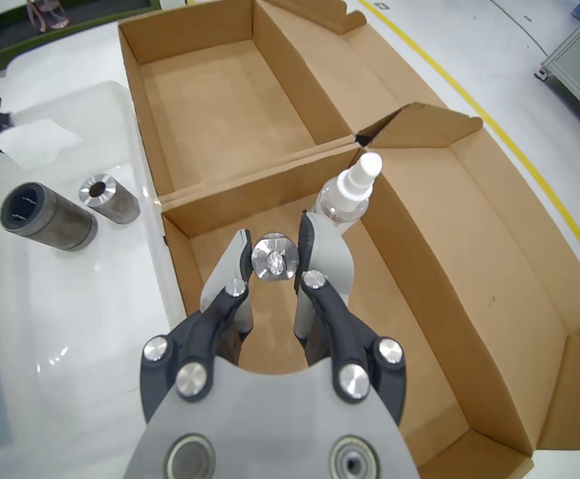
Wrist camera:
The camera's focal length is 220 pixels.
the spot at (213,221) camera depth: 24.1 centimetres
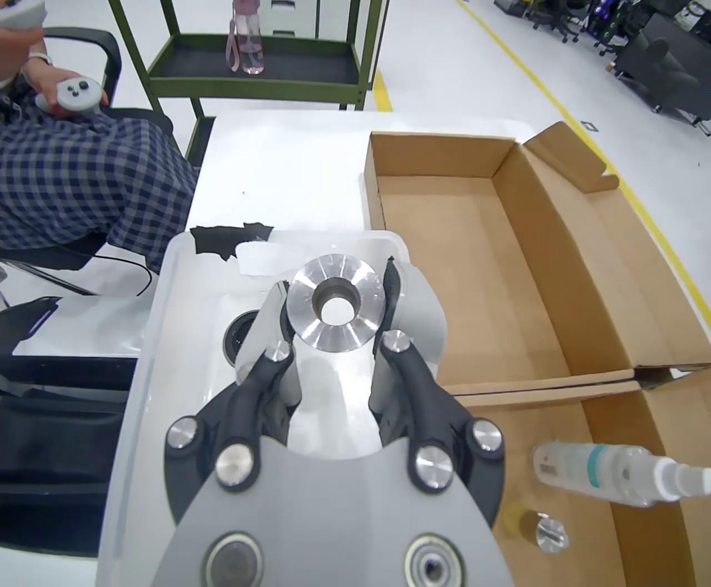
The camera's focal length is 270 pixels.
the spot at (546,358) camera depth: 28.7 centimetres
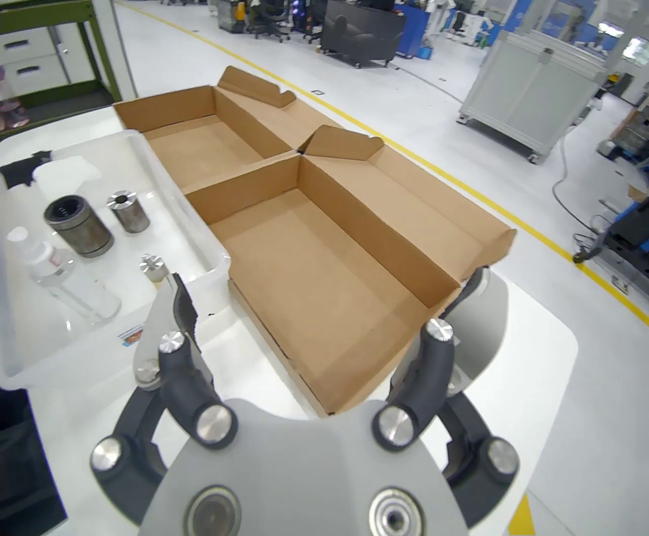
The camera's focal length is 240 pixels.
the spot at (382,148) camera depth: 55.9 centimetres
